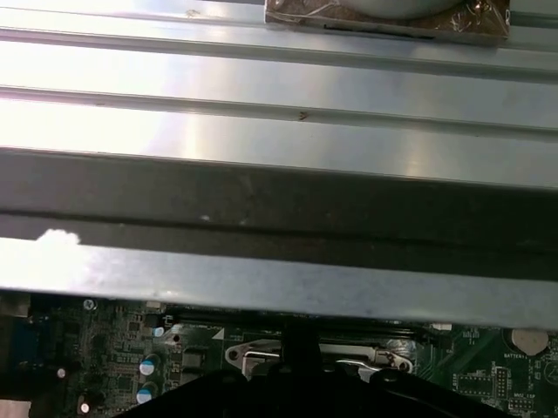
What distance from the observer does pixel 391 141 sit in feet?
0.738

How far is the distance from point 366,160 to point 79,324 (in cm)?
19.5

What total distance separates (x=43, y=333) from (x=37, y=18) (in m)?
0.200

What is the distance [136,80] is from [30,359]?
173 mm

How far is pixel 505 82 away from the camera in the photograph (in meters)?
0.229

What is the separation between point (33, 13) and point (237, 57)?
13.6cm

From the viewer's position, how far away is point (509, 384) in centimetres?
18.9

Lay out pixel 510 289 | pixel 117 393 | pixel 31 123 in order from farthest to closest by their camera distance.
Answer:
pixel 31 123 → pixel 117 393 → pixel 510 289

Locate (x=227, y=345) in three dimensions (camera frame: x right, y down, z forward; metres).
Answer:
(-0.027, 0.073, 0.189)

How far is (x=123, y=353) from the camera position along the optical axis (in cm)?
18.8

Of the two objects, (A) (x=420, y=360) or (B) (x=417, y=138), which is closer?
(A) (x=420, y=360)

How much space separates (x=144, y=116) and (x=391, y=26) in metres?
0.170

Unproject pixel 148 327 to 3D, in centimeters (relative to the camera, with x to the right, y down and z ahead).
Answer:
(-7.1, 6.3, 18.9)

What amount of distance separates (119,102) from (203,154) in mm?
65

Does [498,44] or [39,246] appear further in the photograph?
[498,44]

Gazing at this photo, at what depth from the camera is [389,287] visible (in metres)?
0.046

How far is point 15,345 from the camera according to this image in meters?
0.177

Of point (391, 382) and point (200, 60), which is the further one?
point (200, 60)

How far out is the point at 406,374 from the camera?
0.353 feet

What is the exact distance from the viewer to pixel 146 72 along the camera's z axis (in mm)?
224

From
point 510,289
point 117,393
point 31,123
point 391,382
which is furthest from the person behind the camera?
point 31,123

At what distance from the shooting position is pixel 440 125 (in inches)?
8.92

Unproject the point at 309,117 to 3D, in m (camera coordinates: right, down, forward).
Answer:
(0.022, -0.063, 0.231)
